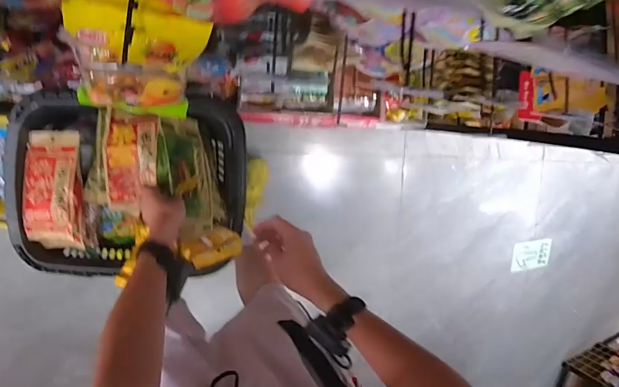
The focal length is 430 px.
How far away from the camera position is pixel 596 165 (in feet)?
6.228

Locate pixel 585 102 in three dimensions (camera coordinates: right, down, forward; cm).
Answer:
(54.0, -17.0, 70.1)

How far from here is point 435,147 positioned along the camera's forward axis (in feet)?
5.296

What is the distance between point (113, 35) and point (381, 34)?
416 mm

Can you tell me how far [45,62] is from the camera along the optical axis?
28.26 inches

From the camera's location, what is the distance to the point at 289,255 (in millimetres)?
600

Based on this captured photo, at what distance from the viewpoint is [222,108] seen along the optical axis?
91.2cm

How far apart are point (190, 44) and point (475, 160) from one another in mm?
1496

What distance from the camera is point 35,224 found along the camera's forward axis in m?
0.778

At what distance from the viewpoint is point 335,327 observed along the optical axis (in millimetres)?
539

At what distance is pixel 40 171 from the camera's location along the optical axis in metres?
0.784

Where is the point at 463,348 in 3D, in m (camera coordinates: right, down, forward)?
(0.759, 0.775, 1.936)

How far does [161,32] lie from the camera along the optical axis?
0.414 meters

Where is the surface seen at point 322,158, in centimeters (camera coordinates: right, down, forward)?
(4.3, -11.8, 144.6)
